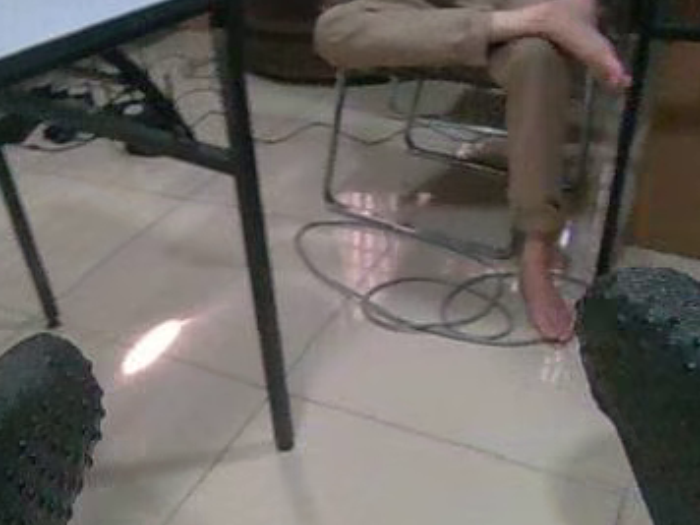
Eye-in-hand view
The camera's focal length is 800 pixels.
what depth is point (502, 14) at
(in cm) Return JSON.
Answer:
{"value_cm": 132.1}
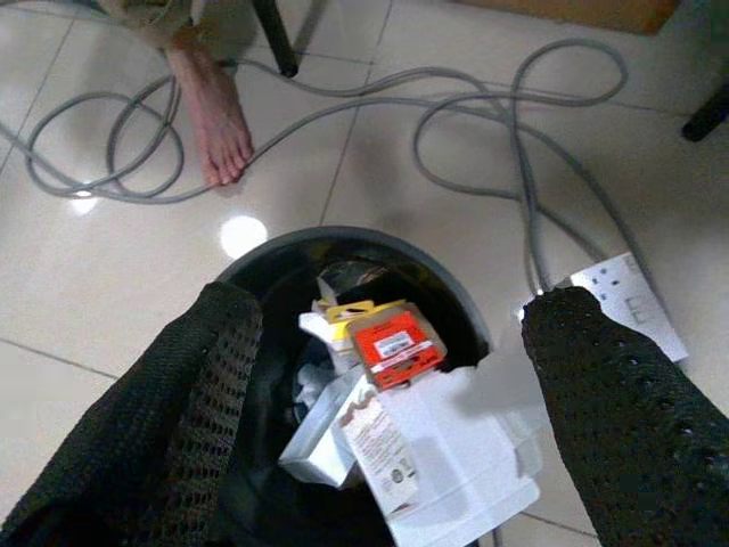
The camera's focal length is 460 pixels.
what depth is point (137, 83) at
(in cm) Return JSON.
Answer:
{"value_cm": 72.2}
